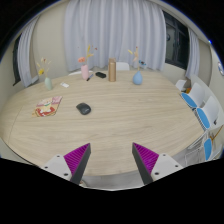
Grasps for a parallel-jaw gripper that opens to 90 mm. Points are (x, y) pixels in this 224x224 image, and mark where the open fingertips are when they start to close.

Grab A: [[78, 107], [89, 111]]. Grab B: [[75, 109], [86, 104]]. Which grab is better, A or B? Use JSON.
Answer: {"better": "B", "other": "too_narrow"}

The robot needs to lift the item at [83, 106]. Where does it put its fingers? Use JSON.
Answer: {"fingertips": [[77, 112], [91, 107]]}

